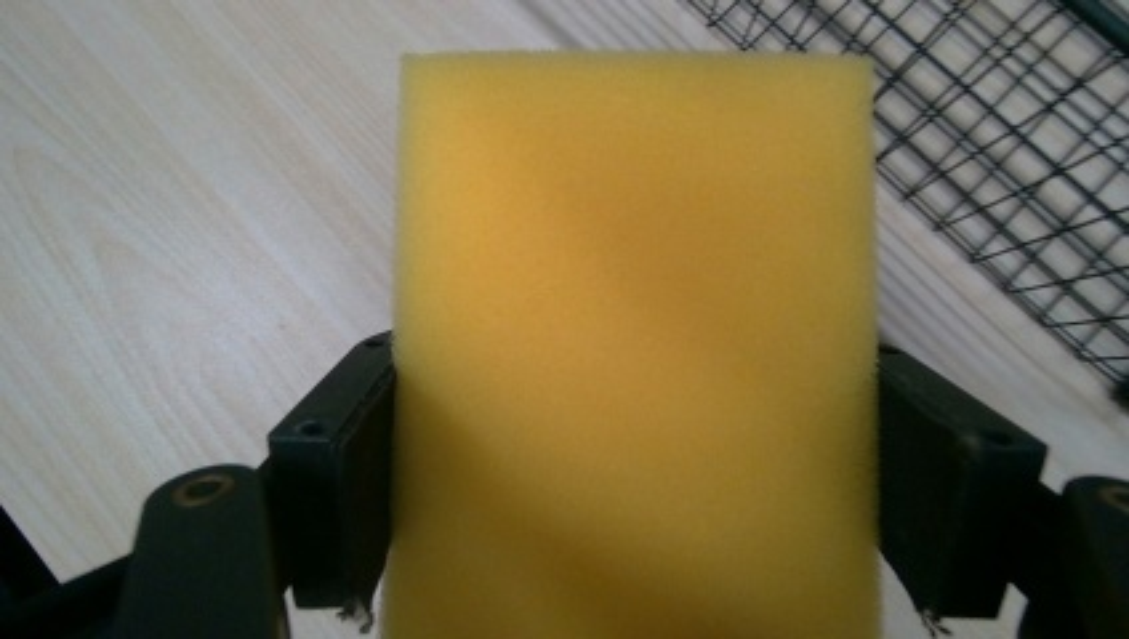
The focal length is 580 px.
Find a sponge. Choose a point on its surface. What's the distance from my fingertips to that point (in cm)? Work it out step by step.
Where the fingertips would meet: at (609, 352), depth ≈ 11.2 cm
Sponge: at (632, 350), depth ≈ 7.6 cm
Forward = object depth - fingertip depth = 7.6 - 11.2 = -3.6 cm
Right of the fingertips ≈ 0.0 cm
Down from the fingertips ≈ -0.2 cm
Total distance = √(forward² + right² + down²) = √((-3.6)² + 0.0² + (-0.2)²) = 3.6 cm
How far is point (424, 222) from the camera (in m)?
0.078
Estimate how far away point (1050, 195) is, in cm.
16.8
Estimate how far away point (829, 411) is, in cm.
7.8
